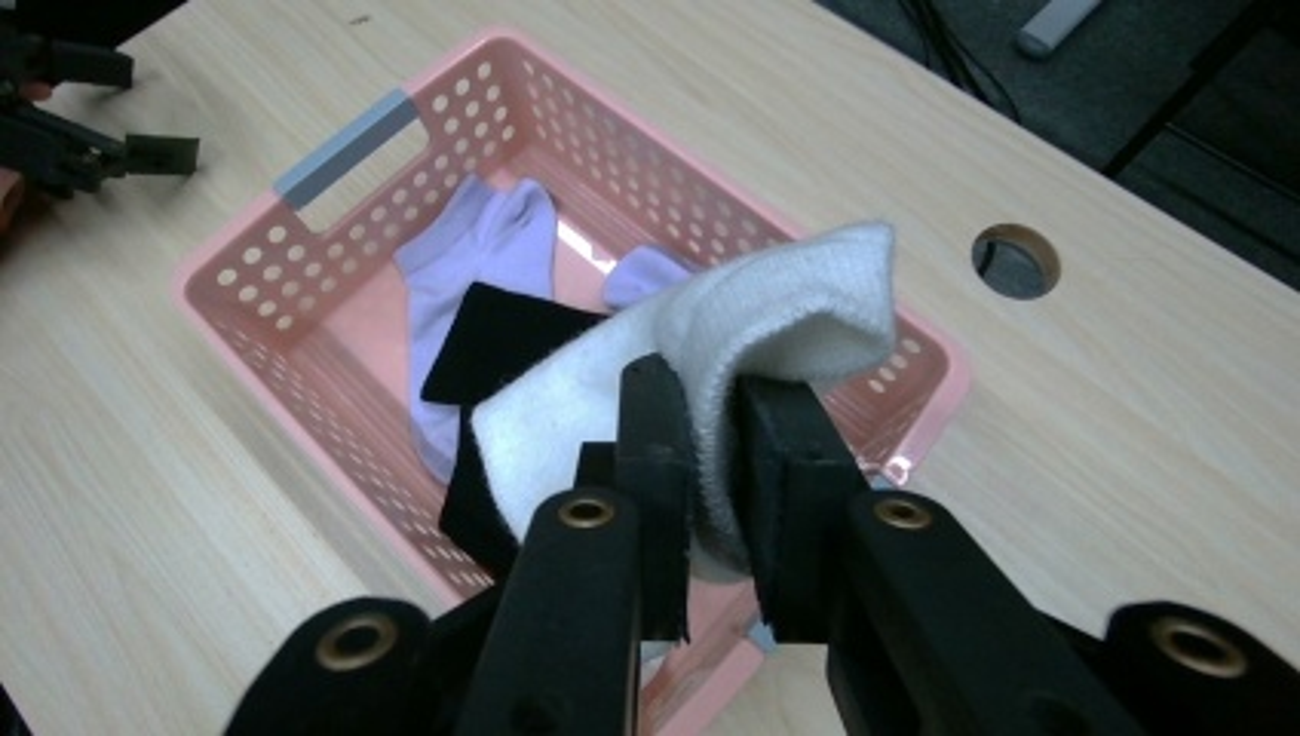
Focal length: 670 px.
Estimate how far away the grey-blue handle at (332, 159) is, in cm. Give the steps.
True span ≈ 7.7 cm
Endpoints: (285, 197), (410, 98)
Span in the image = sqrt((410 - 285)^2 + (197 - 98)^2) = 159 px
Distance from the camera = focal length * true span / span in the image = 670 * 7.7 / 159 = 32.4 cm
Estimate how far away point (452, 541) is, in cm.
30.5
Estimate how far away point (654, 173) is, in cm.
33.6
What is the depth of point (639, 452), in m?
0.079
